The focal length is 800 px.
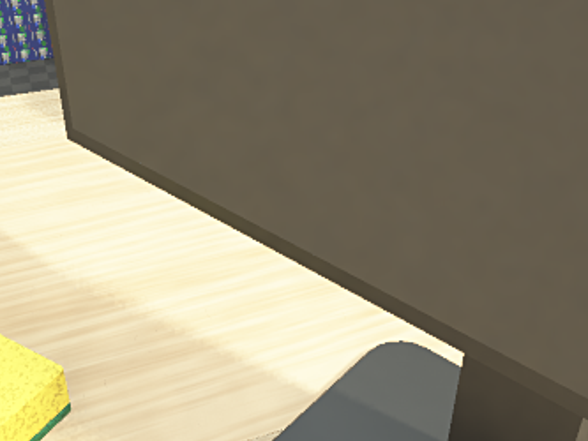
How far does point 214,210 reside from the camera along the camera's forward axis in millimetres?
420

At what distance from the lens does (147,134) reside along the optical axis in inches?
16.86

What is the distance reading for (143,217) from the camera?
0.61m

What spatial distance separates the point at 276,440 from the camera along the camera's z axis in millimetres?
433

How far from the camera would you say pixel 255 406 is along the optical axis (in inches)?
18.29
